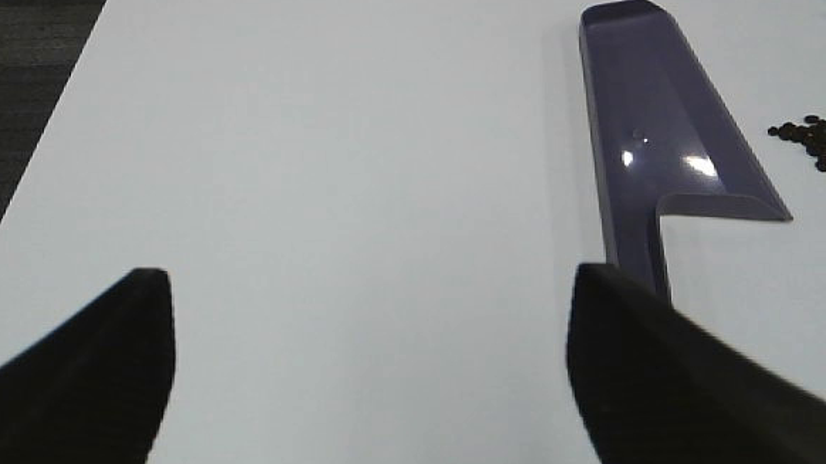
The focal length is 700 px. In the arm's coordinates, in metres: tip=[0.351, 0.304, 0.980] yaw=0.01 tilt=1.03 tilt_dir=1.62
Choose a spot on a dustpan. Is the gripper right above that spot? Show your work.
Dustpan: at (663, 125)
Spot straight below the gripper: below the picture
Error right in the picture ~ 0.185 m
Error up in the picture ~ 0.242 m
Picture right, in the arm's axes = (cos(yaw), sin(yaw)) = (cos(0.01), sin(0.01)) = (1.000, 0.010)
Picture up, in the arm's axes = (-sin(yaw), cos(yaw)) = (-0.010, 1.000)
Move = error right * picture right + error up * picture up = 0.185 * (1.000, 0.010) + 0.242 * (-0.010, 1.000) = (0.183, 0.244) m
Target = tip + move = (0.351, 0.304) + (0.183, 0.244) = (0.534, 0.548) m
Distance to move = sqrt(0.183**2 + 0.244**2) = 0.305 m
Lined up (within 0.02 m)? 0.305 >= 0.02, so no
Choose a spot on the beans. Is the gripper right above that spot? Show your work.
Beans: at (804, 136)
Spot straight below the gripper: below the picture
Error right in the picture ~ 0.276 m
Error up in the picture ~ 0.234 m
Picture right, in the arm's axes = (cos(yaw), sin(yaw)) = (cos(0.01), sin(0.01)) = (1.000, 0.010)
Picture up, in the arm's axes = (-sin(yaw), cos(yaw)) = (-0.010, 1.000)
Move = error right * picture right + error up * picture up = 0.276 * (1.000, 0.010) + 0.234 * (-0.010, 1.000) = (0.274, 0.237) m
Target = tip + move = (0.351, 0.304) + (0.274, 0.237) = (0.625, 0.541) m
Distance to move = sqrt(0.274**2 + 0.237**2) = 0.362 m
Lined up (within 0.02 m)? 0.362 >= 0.02, so no
